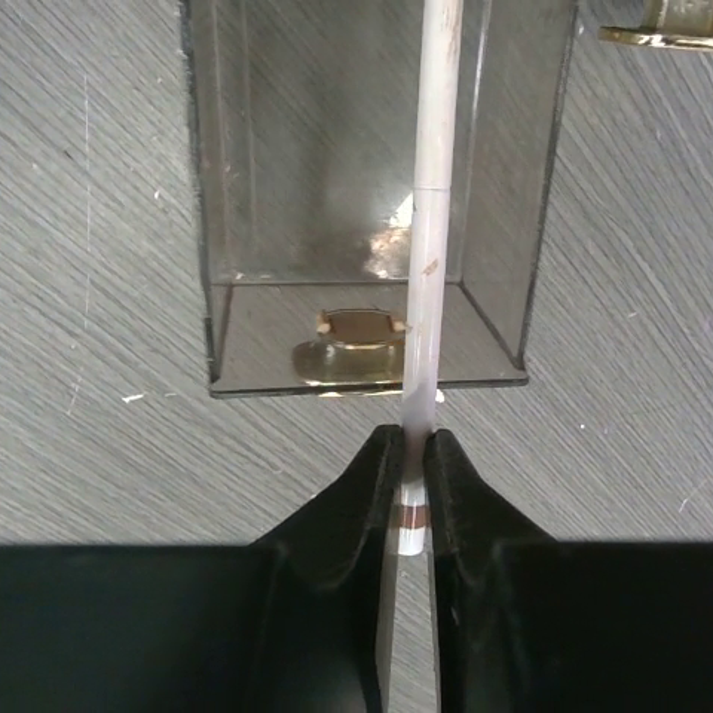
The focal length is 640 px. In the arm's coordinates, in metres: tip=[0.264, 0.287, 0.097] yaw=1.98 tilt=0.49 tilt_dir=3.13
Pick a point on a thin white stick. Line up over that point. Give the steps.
Thin white stick: pixel (427, 334)
Where the gripper would land: (408, 442)
Error right in the image: about 0.002 m
Error up in the image: about 0.032 m
Image right, in the arm's axes = (cos(yaw), sin(yaw)) = (cos(1.98), sin(1.98)) = (-0.398, 0.917)
Image up, in the arm's axes = (-sin(yaw), cos(yaw)) = (-0.917, -0.398)
Move = error right * image right + error up * image up = 0.002 * (-0.398, 0.917) + 0.032 * (-0.917, -0.398) = (-0.030, -0.011) m
Target = tip + move = (0.264, 0.287) + (-0.030, -0.011) = (0.234, 0.276) m
Length of the move = sqrt((-0.030)^2 + (-0.011)^2) = 0.032 m
Lined up already (within 0.02 m)? 0.032 >= 0.02, so no
